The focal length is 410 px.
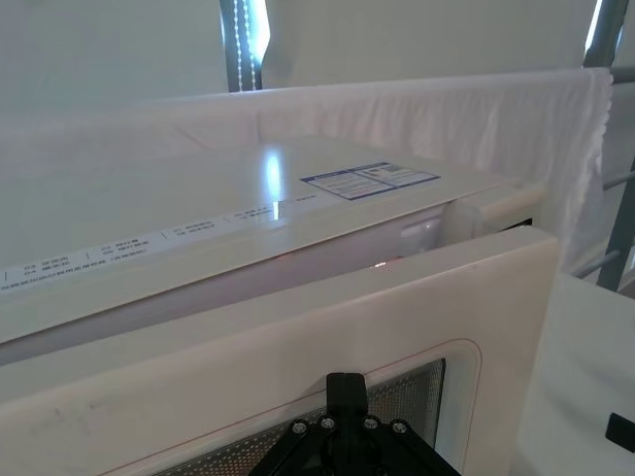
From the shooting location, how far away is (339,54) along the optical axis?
83.5 cm

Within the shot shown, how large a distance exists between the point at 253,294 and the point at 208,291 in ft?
0.075

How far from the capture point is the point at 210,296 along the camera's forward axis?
188 millimetres

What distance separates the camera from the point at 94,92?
60.6 centimetres

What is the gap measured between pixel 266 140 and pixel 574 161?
89.0 cm

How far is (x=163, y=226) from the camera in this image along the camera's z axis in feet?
0.811

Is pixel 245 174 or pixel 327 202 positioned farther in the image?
pixel 245 174

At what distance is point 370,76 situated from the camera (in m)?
0.902

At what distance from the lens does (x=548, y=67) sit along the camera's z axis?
1.312 metres

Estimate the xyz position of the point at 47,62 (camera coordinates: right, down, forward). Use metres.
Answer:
(-0.372, -0.243, 0.563)

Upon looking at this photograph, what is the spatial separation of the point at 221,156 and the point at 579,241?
1.164 meters

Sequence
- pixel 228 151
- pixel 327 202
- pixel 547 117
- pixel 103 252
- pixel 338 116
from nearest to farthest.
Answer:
pixel 103 252, pixel 327 202, pixel 228 151, pixel 338 116, pixel 547 117

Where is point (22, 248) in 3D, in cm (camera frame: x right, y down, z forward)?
(-16.0, 0.6, 22.1)

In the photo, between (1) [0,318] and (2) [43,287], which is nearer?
(1) [0,318]

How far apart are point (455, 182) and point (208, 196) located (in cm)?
18.3

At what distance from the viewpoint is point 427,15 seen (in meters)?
0.940

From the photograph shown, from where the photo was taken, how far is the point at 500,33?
1.114m

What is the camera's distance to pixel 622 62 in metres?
1.513

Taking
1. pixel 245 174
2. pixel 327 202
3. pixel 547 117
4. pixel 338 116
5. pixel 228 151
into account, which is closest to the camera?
pixel 327 202

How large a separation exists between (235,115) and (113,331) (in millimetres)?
385

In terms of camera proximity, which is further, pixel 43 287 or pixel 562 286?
pixel 562 286

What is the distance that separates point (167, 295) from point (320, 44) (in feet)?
2.455

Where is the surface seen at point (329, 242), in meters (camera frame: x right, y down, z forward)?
(0.006, 0.003, 0.222)
